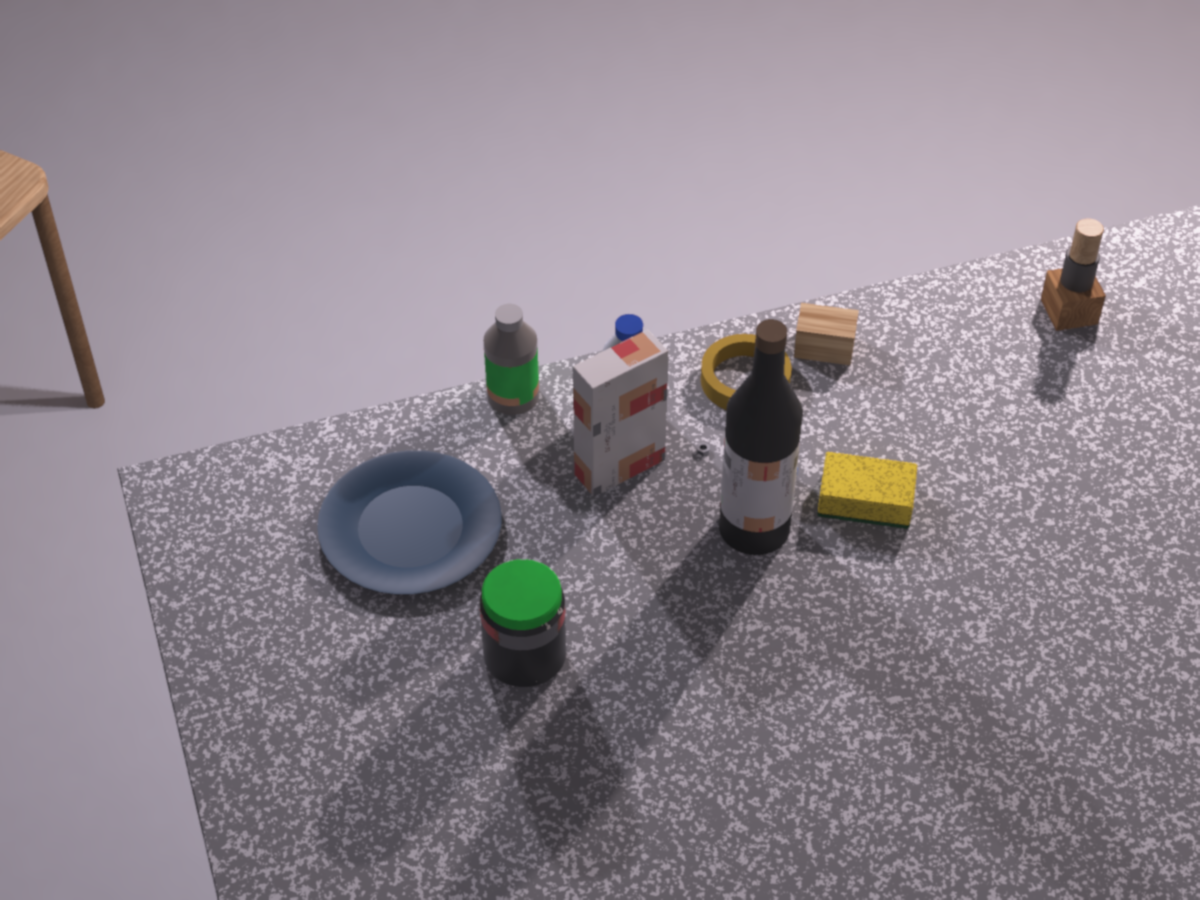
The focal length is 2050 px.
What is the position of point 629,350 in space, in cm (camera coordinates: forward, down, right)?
(210.7, -10.2, 3.0)

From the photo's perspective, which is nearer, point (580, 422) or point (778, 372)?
point (778, 372)

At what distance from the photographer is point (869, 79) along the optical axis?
11.997ft

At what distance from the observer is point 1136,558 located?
2150 mm

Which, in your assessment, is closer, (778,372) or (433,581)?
(778,372)

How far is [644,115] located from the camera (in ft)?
11.794

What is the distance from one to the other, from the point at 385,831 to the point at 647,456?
1.686 feet

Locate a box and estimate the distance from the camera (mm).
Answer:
[620, 412], 2129 mm

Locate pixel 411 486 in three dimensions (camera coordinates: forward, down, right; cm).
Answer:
(221.1, 3.9, -20.3)

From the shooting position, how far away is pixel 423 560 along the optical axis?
7.039ft

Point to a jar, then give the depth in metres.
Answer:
(523,623), 1.964 metres

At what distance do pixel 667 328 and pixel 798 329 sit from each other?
0.963 metres

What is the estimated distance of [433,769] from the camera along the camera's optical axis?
1985mm

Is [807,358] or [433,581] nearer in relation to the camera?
[433,581]

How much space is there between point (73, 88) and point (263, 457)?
1.648 meters

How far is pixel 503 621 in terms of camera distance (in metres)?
1.967

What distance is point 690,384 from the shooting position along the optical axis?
2.312m

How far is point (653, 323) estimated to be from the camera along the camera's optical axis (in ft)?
10.716

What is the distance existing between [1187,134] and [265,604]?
210.8 centimetres
